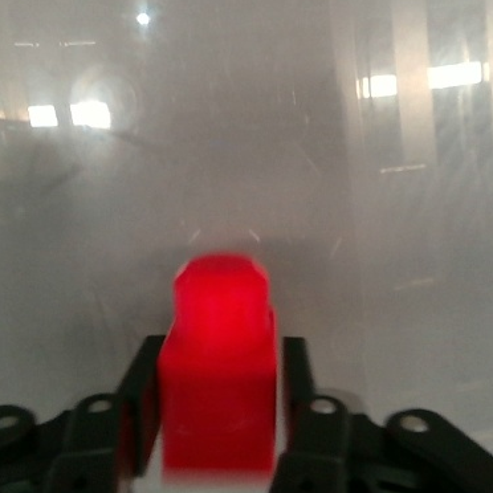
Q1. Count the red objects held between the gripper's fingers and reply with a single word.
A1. One

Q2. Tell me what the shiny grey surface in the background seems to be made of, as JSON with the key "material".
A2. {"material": "metal"}

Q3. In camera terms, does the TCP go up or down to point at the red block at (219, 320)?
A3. up

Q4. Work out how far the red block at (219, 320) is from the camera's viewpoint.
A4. roughly 0.137 meters

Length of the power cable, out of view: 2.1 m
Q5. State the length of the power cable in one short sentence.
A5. The power cable is 2.1 m long.

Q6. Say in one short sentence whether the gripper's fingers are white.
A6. No, the gripper's fingers are black.

